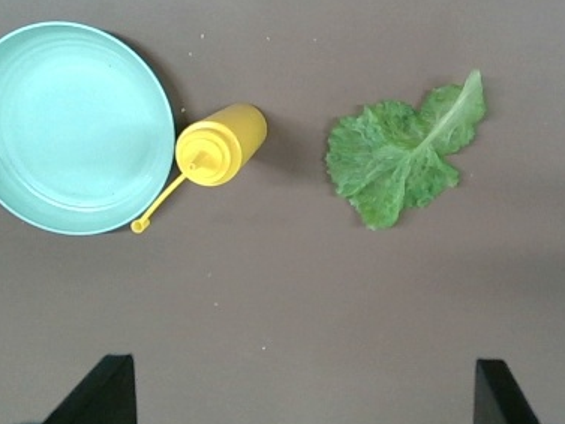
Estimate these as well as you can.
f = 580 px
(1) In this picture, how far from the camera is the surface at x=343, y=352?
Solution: 24.0 inches
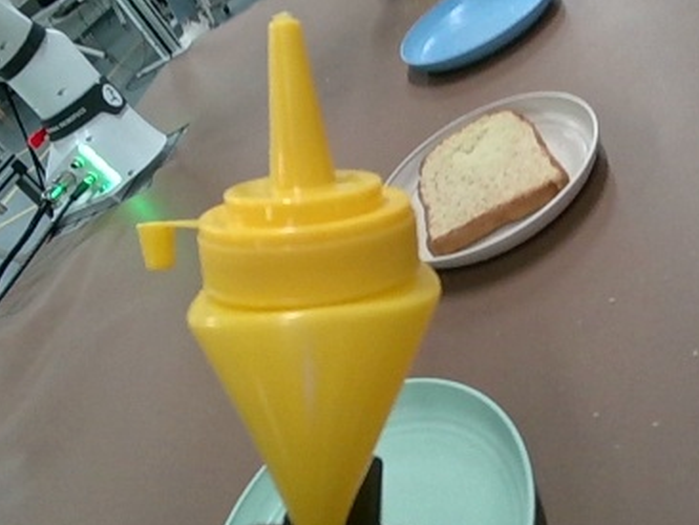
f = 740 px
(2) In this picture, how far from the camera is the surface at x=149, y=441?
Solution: 24.0 inches
